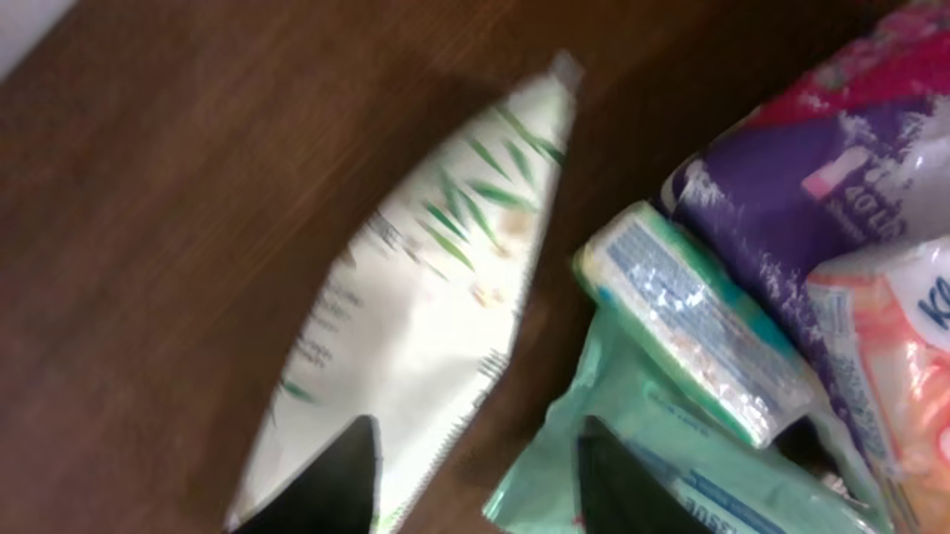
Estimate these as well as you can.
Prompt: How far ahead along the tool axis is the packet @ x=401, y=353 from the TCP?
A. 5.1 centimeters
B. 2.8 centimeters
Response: A. 5.1 centimeters

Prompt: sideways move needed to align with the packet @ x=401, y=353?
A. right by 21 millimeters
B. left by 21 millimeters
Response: B. left by 21 millimeters

